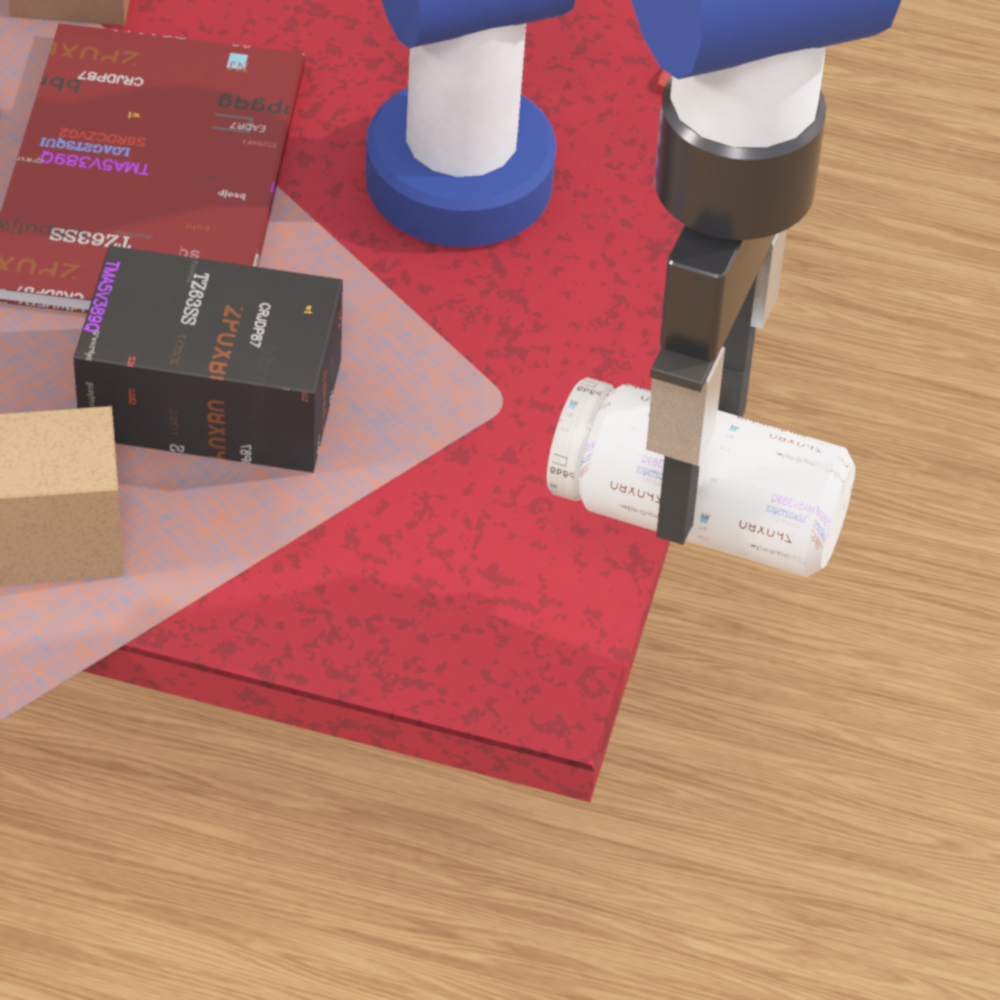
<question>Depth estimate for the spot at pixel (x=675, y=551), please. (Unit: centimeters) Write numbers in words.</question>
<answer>Two hundred thirty-two centimetres.</answer>
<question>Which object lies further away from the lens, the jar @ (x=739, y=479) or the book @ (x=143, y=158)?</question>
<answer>The book.</answer>
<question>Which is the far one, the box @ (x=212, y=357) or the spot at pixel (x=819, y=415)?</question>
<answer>The spot at pixel (x=819, y=415).</answer>
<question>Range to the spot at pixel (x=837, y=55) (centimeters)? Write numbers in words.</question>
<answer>Two hundred sixty-seven centimetres.</answer>
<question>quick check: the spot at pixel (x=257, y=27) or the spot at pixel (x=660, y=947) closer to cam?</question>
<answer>The spot at pixel (x=257, y=27).</answer>
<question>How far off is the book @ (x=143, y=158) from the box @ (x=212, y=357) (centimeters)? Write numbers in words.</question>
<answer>Twenty centimetres.</answer>
